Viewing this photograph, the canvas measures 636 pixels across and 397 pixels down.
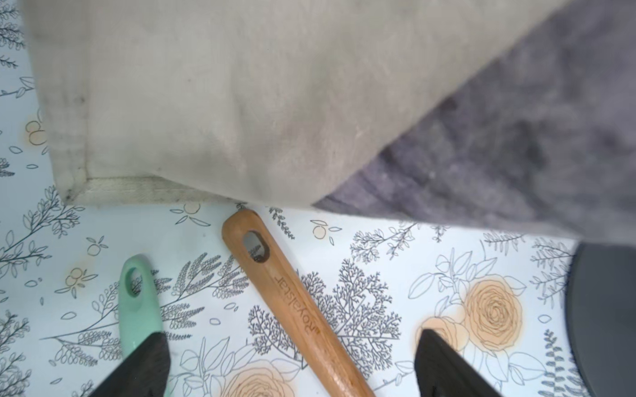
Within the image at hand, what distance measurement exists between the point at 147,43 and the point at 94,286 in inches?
5.02

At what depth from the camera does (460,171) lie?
5.5 centimetres

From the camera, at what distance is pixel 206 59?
79 mm

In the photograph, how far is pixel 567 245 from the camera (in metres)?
0.223

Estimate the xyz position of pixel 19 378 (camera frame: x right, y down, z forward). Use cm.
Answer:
(-14.1, 7.9, 13.5)

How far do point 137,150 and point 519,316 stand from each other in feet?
0.765

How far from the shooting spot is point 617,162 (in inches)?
1.67

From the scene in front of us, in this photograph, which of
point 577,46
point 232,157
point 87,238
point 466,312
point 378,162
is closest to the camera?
point 577,46

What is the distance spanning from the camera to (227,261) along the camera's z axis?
0.165 m

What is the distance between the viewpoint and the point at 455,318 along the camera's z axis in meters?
0.195

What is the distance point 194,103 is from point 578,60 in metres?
0.089

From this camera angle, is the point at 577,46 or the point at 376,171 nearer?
the point at 577,46

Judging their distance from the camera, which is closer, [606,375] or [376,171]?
[376,171]

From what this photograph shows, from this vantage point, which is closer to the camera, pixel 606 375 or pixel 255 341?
pixel 255 341

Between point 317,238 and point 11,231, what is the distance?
0.519ft

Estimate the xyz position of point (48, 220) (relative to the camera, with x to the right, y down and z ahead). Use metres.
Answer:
(-0.138, 0.011, 0.143)

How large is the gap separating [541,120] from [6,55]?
23.4 cm

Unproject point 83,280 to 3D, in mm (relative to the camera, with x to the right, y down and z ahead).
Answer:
(-119, 39, 145)

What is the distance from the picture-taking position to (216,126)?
0.094m

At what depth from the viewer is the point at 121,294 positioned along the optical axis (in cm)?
14.4

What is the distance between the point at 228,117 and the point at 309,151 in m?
0.032

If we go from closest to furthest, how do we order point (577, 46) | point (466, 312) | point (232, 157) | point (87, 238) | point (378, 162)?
point (577, 46) < point (378, 162) < point (232, 157) < point (87, 238) < point (466, 312)

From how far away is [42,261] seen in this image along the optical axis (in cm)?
14.1
